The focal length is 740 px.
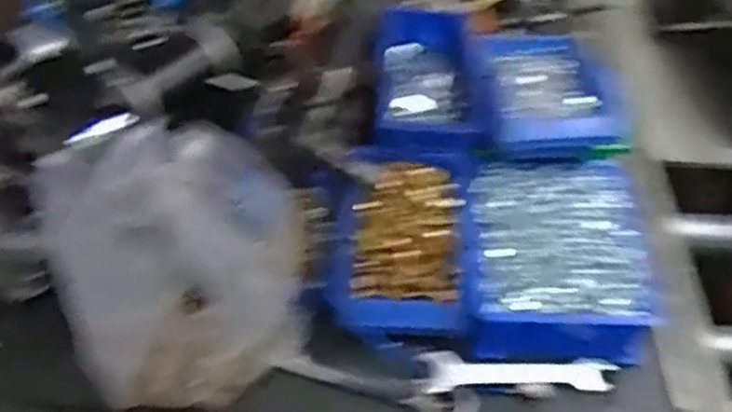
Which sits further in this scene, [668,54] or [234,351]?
[668,54]

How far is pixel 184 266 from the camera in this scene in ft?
2.02

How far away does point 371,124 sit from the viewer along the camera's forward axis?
2.378 feet

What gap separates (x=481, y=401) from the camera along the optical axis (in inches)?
23.91

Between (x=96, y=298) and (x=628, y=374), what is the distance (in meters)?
0.45

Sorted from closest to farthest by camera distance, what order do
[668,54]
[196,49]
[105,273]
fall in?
[105,273] → [196,49] → [668,54]

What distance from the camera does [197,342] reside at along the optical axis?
0.61 meters

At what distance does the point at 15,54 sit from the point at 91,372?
41.6 cm

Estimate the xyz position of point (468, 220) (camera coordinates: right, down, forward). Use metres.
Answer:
(0.092, 0.013, 0.660)

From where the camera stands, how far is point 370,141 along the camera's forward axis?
0.73 metres

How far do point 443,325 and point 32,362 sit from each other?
1.285ft

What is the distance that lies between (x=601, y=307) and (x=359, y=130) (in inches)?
10.87

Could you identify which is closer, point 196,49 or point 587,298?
point 587,298

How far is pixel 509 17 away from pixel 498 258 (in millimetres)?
447

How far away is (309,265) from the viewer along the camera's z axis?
0.64 m

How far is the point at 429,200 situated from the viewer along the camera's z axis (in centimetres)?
68.9

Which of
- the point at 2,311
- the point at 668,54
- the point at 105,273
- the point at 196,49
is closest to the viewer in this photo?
the point at 105,273

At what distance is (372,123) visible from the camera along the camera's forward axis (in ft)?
2.38

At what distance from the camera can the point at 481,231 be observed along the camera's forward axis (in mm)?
651

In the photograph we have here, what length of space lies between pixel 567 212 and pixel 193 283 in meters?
0.34

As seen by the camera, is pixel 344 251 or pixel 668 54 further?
pixel 668 54

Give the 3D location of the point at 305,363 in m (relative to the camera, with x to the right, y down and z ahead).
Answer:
(-0.051, 0.134, 0.629)

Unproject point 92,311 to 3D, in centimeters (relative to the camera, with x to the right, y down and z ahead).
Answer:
(-21.8, 8.4, 58.9)
